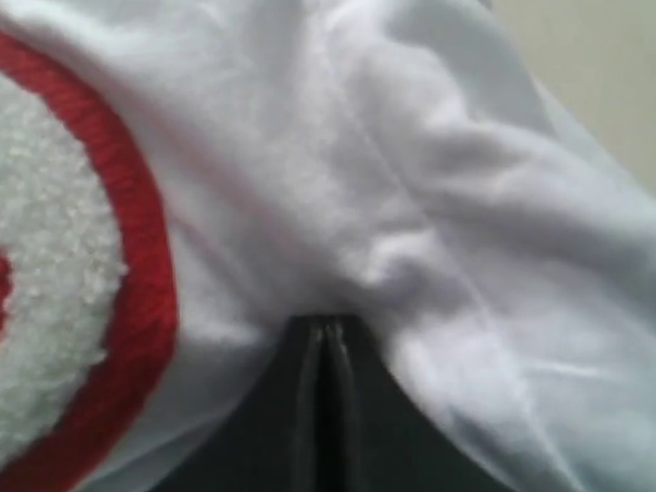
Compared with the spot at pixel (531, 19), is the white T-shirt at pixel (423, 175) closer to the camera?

yes

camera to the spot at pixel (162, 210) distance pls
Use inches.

about 4.6 in

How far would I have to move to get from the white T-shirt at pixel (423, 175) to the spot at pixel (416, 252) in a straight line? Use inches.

about 0.6 in

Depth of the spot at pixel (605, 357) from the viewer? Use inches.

about 4.5 in

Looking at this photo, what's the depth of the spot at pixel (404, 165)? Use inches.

about 4.6 in

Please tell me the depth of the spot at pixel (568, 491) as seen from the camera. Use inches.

about 4.3 in

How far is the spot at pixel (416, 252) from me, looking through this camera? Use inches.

about 4.5 in

